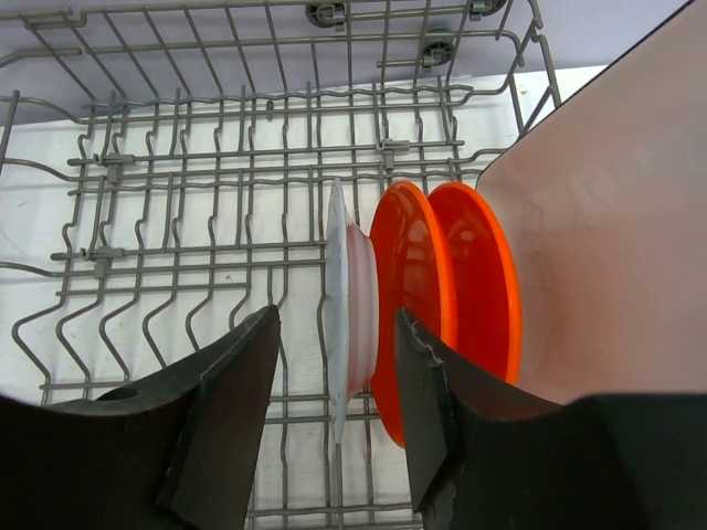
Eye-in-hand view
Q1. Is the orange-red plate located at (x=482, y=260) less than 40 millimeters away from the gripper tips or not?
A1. nope

